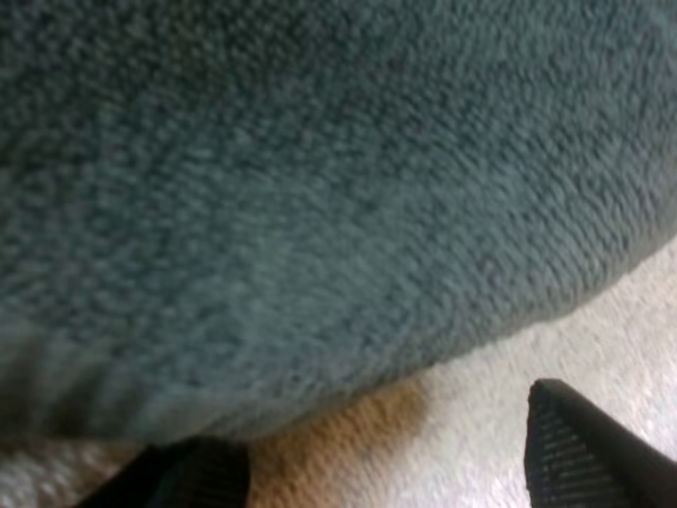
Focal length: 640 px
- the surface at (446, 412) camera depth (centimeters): 15
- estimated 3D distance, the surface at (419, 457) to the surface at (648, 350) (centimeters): 9
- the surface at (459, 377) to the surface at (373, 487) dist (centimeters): 3
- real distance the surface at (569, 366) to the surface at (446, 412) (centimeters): 4
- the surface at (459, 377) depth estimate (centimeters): 15
